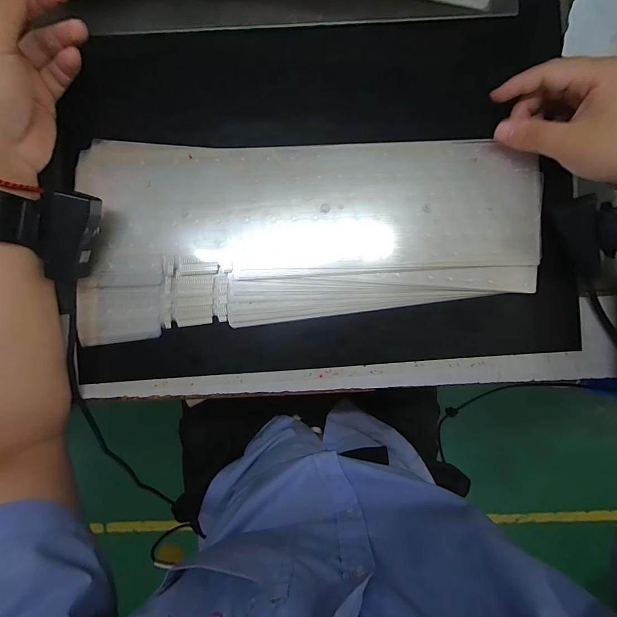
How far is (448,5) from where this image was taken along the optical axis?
0.879 feet

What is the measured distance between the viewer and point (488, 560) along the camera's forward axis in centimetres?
23.3

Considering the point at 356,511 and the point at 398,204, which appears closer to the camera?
the point at 398,204

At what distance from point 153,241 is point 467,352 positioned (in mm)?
309

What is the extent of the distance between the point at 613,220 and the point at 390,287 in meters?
0.189

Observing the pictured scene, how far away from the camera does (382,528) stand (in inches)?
12.21

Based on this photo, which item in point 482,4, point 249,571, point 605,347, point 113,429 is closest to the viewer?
point 249,571

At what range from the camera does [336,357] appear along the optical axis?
30.1cm

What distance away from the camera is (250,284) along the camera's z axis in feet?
0.945

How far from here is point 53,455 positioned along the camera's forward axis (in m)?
0.263

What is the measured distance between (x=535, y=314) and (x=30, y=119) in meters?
0.451

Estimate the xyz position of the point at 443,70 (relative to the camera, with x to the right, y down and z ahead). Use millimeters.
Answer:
(124, -218, 292)

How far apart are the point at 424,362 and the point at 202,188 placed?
0.262m

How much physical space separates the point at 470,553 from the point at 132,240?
1.242 ft

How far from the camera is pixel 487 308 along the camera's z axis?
0.300 meters

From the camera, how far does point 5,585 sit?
0.588 ft

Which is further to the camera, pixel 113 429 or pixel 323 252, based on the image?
pixel 113 429

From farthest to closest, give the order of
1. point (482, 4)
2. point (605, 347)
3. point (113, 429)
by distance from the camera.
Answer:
point (113, 429)
point (605, 347)
point (482, 4)

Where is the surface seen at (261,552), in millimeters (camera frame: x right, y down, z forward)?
(-37, 193, 252)

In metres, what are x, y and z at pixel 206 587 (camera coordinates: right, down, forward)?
(-0.075, 0.206, 0.236)

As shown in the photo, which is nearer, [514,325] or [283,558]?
[283,558]

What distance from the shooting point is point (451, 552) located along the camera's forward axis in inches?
10.03

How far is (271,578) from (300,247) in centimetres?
25.3
